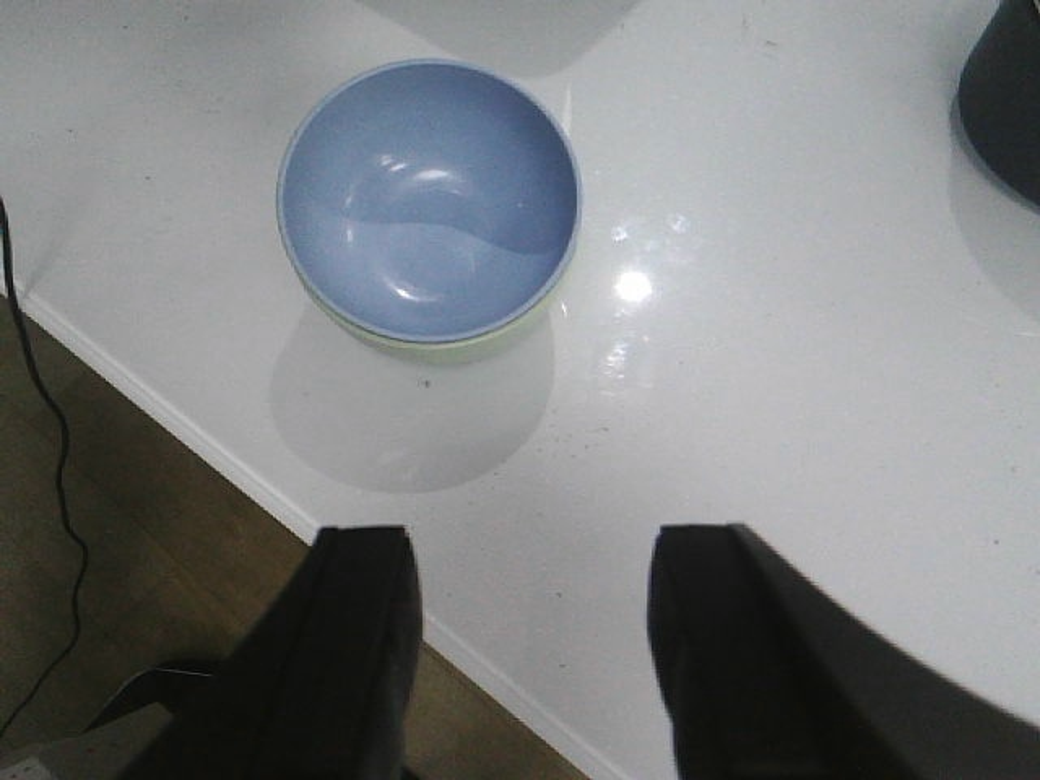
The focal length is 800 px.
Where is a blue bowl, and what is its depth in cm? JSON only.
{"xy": [428, 182], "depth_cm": 41.9}
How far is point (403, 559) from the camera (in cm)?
10.4
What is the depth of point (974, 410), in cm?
39.4
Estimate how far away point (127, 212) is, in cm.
44.7
